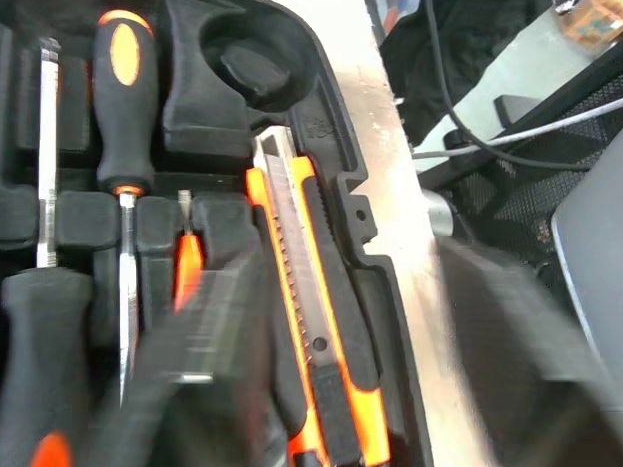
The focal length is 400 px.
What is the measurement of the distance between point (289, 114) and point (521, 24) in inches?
36.85

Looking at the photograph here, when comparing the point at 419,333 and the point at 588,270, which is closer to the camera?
the point at 419,333

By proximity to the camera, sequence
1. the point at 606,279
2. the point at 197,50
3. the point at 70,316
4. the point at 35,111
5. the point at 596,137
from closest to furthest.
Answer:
the point at 70,316, the point at 35,111, the point at 197,50, the point at 606,279, the point at 596,137

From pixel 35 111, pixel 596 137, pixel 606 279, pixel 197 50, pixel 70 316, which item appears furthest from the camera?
pixel 596 137

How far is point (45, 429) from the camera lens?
0.315ft

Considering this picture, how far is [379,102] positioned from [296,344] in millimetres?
165

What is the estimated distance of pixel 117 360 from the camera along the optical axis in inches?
4.68

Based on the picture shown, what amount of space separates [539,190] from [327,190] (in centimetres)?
39.1

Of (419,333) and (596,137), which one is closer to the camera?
(419,333)

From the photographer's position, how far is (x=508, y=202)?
493 mm

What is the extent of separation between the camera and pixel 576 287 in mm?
242

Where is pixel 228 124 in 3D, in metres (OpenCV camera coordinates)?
(-0.034, -0.045, 0.165)

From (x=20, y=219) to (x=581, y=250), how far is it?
0.276 m

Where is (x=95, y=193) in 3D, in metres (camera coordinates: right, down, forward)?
(-0.071, -0.013, 0.129)

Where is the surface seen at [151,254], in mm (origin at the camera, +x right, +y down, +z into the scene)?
(-52, 7, 130)

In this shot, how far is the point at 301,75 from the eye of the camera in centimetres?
20.0

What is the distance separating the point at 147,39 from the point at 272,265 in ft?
0.349

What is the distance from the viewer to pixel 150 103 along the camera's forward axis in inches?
6.00

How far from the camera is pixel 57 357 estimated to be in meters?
0.103

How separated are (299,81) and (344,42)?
3.03 inches

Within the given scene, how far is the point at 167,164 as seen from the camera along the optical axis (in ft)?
0.514

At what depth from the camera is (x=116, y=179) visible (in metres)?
0.135

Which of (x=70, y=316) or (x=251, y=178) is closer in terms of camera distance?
(x=70, y=316)
